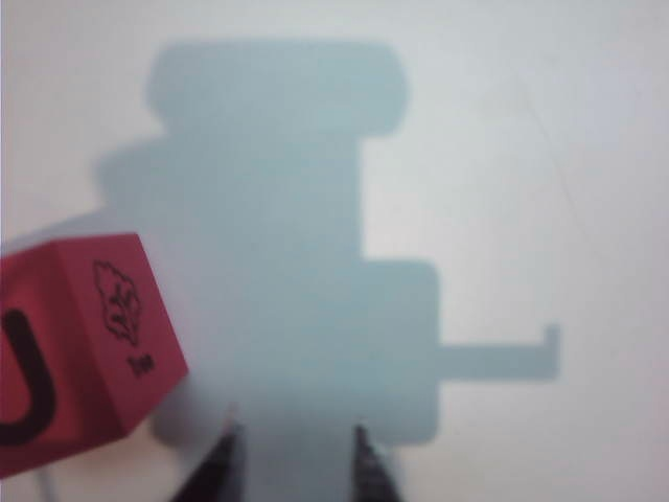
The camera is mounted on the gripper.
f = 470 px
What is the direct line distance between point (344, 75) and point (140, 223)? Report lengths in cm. I'd say 8.6cm.
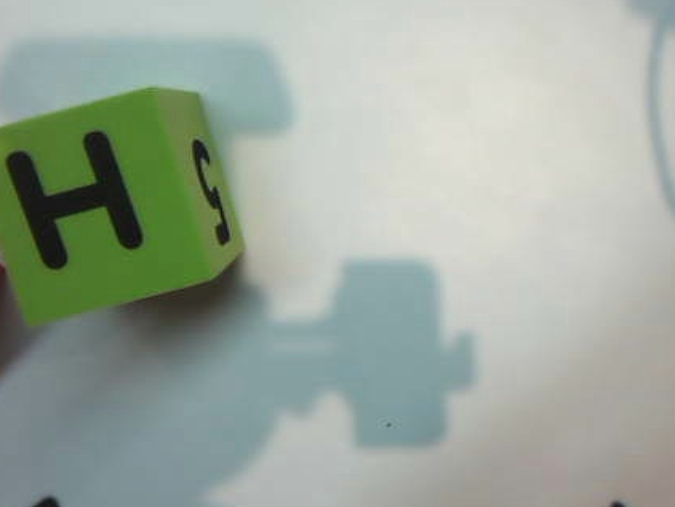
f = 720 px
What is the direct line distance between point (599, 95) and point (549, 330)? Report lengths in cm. I'd say 8.0cm.
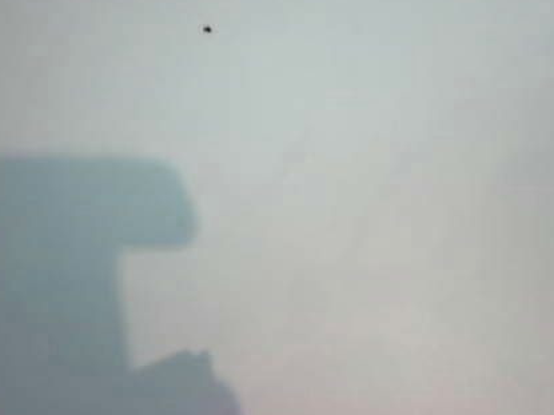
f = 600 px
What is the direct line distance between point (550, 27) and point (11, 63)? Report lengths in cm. I'd say 15.9cm.
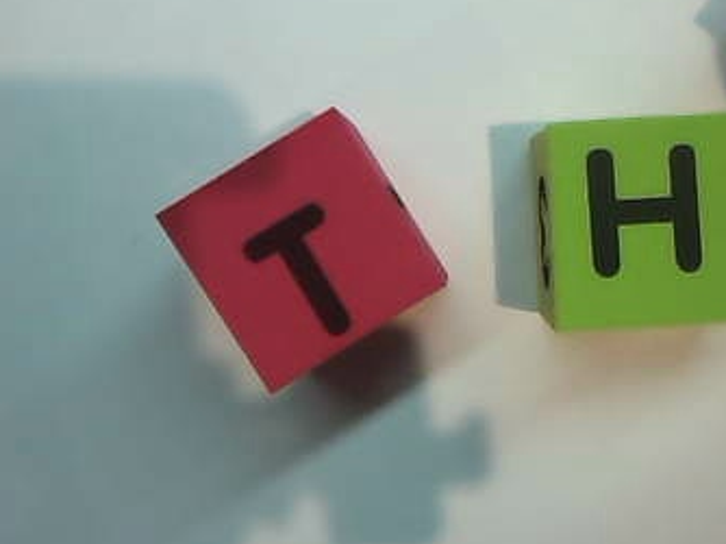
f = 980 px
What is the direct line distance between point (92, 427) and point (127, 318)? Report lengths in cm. I'd say 3.2cm.
